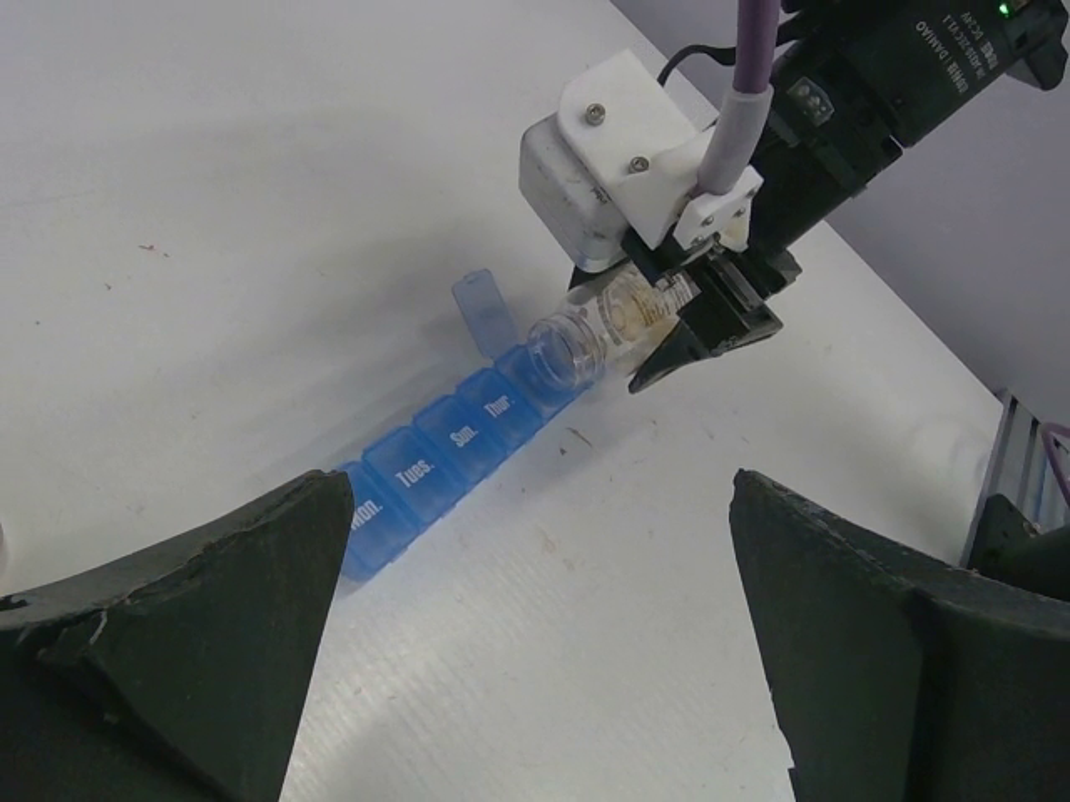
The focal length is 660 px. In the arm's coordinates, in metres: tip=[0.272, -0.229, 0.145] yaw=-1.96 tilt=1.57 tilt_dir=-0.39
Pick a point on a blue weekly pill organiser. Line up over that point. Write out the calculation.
Blue weekly pill organiser: at (410, 477)
Going straight down, the gripper lands at: (375, 654)
Offset right in the image ≈ -0.004 m
Offset up in the image ≈ 0.061 m
Image right, in the arm's axes = (cos(yaw), sin(yaw)) = (cos(-1.96), sin(-1.96)) = (-0.379, -0.925)
Image up, in the arm's axes = (-sin(yaw), cos(yaw)) = (0.925, -0.379)
Move = offset right × image right + offset up × image up = -0.004 × (-0.379, -0.925) + 0.061 × (0.925, -0.379) = (0.058, -0.019) m
Target = tip + move = (0.272, -0.229) + (0.058, -0.019) = (0.330, -0.248) m
Distance to move = √(0.058² + (-0.019)²) = 0.061 m
Lined up already (within 0.02 m)? 0.061 ≥ 0.02, so no
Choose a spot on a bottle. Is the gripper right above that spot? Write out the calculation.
Bottle: at (614, 318)
Going straight down, the gripper lands at: (375, 654)
Offset right in the image ≈ 0.068 m
Offset up in the image ≈ 0.148 m
Image right, in the arm's axes = (cos(yaw), sin(yaw)) = (cos(-1.96), sin(-1.96)) = (-0.379, -0.925)
Image up, in the arm's axes = (-sin(yaw), cos(yaw)) = (0.925, -0.379)
Move = offset right × image right + offset up × image up = 0.068 × (-0.379, -0.925) + 0.148 × (0.925, -0.379) = (0.111, -0.119) m
Target = tip + move = (0.272, -0.229) + (0.111, -0.119) = (0.383, -0.348) m
Distance to move = √(0.111² + (-0.119)²) = 0.163 m
Lined up (within 0.02 m)? 0.163 ≥ 0.02, so no
